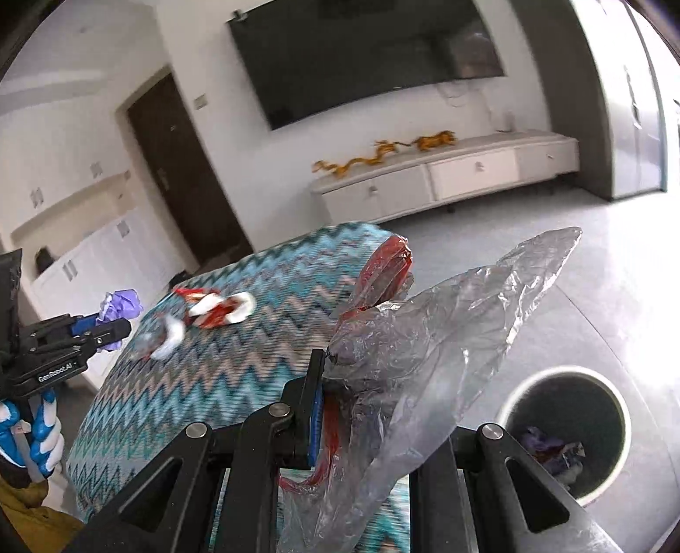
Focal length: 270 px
Compute the depth of the point at [531, 166] in camera coordinates.
Roughly 1.25 m from the viewpoint.

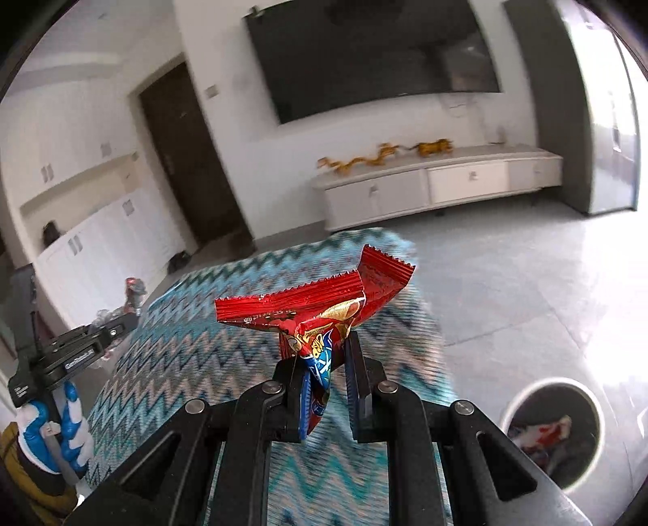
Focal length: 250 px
Compute the depth of the point at [148, 338] in camera coordinates.
Roughly 0.42 m from the viewpoint.

